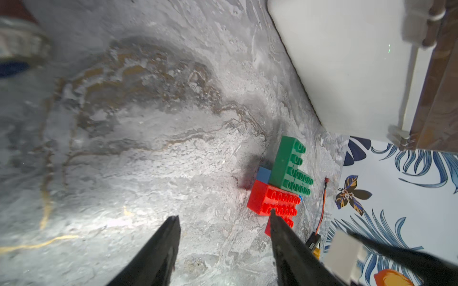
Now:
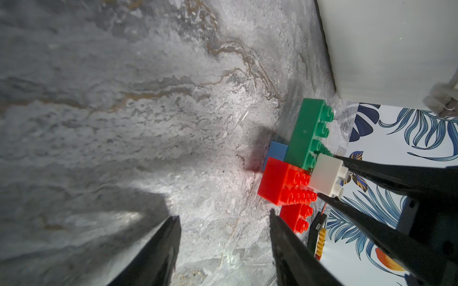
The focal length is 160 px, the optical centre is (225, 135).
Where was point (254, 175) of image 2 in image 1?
[245, 192]
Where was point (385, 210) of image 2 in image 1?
[381, 235]
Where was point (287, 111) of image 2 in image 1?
[272, 143]
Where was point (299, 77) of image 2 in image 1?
[282, 117]
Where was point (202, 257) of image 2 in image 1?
[204, 252]
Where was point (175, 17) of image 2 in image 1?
[196, 98]
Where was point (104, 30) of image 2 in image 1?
[162, 111]
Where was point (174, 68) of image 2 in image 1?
[194, 124]
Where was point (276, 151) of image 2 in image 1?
[262, 174]
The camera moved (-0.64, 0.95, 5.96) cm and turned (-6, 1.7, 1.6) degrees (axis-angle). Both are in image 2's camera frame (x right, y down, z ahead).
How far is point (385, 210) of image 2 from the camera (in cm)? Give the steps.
Match in image 1: (381, 235)
Lens distortion: small, but non-square pixels can throw off triangulation
Estimated depth ≈ 52.1 cm
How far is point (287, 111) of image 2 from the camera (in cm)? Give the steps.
Match in image 1: (272, 143)
Lens distortion: small
Without the rotation = (272, 143) rotated by (6, -1.7, -1.6) degrees = (267, 125)
Parallax in x = 267 − 287 = -20 px
Pixels from centre = 267 − 225 = 42 px
Depth = (focal length × move right − pixels from centre × move ahead) / parallax = (160 × (-0.64) − 42 × 5.96) / (-20) = (-102.4 − 250.32) / (-20) = -352.72 / (-20) = 17.6 cm
